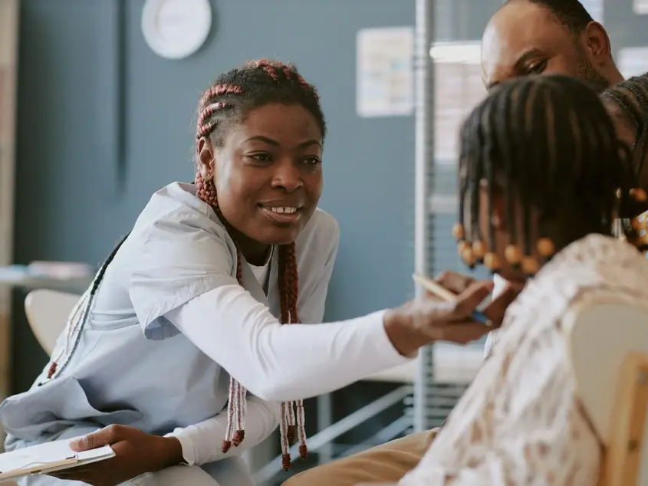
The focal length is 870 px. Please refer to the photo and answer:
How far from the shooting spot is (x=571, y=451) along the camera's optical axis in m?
0.76

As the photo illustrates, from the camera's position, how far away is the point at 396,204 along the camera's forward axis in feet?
11.4

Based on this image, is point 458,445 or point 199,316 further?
point 199,316

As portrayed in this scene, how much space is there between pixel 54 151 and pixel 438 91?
1.95 m

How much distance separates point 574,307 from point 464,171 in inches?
8.5

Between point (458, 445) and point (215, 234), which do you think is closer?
point (458, 445)

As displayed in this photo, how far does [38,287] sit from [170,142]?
851 millimetres

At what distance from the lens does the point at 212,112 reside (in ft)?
4.58

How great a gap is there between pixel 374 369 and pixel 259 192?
400 mm

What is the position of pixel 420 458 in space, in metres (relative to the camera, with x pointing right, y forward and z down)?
(0.15, 1.32, 0.33)

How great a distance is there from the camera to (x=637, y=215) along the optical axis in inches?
40.0

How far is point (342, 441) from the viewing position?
3509 millimetres

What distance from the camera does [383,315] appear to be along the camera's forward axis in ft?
3.32

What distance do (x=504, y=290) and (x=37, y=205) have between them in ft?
11.4

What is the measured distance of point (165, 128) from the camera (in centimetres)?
382

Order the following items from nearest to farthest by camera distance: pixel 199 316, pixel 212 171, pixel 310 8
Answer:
1. pixel 199 316
2. pixel 212 171
3. pixel 310 8

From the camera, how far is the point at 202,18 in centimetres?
374

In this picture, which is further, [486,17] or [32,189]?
[32,189]

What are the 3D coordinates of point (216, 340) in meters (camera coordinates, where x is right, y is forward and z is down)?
(-0.14, 1.16, 0.13)

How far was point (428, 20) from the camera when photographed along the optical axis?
2.87m

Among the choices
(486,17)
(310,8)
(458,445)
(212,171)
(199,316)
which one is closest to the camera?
(458,445)

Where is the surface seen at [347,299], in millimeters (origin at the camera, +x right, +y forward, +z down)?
(92, 3497, 226)

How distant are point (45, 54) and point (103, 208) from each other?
779 mm
